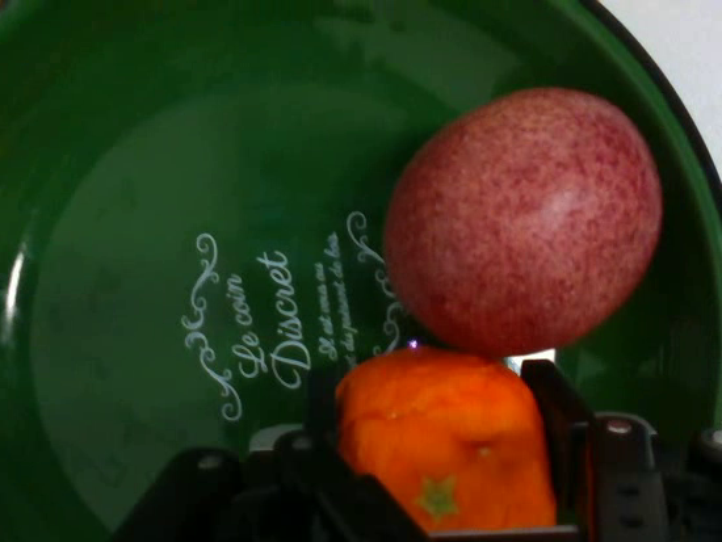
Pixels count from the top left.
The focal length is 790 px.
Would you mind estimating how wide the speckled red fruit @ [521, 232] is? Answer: roughly 62 millimetres
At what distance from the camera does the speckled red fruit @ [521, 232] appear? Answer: roughly 162 millimetres
